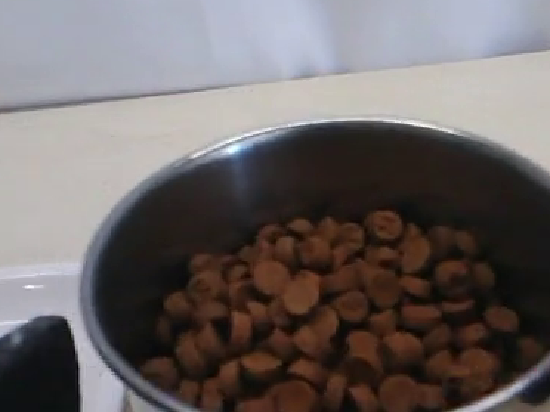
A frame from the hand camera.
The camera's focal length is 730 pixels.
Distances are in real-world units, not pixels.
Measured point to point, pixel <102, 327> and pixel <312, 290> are 4.3 centimetres apart.
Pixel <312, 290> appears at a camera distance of 14.8 centimetres.
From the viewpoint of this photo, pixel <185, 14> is 36.9 centimetres away.
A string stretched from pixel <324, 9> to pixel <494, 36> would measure 9.3 centimetres.
